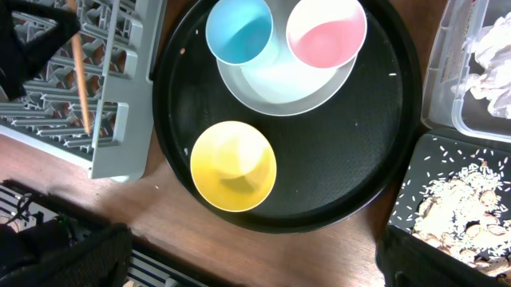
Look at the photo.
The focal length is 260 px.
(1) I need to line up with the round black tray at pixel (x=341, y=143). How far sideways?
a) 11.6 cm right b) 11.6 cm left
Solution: a
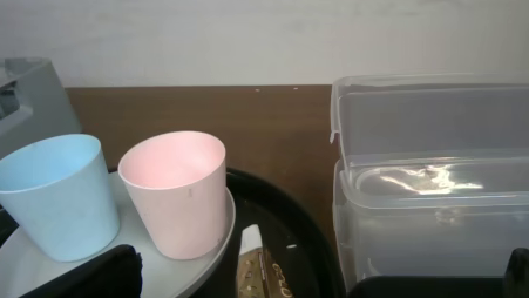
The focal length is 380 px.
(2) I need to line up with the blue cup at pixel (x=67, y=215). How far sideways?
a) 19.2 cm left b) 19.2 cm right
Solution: a
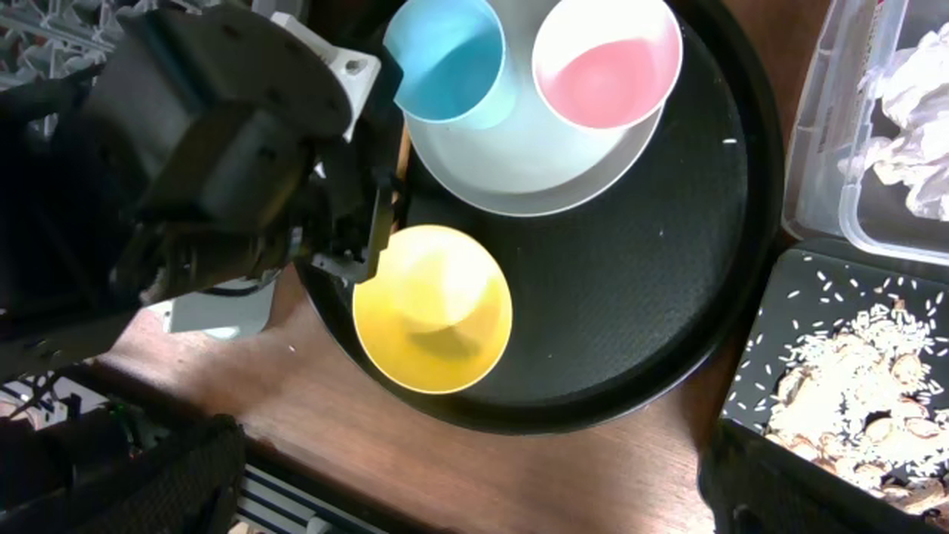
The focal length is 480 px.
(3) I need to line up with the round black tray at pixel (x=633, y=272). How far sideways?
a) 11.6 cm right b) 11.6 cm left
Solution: a
